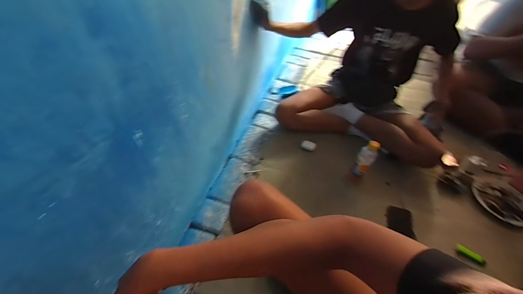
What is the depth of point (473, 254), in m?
0.73
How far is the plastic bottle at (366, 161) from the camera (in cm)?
88.3
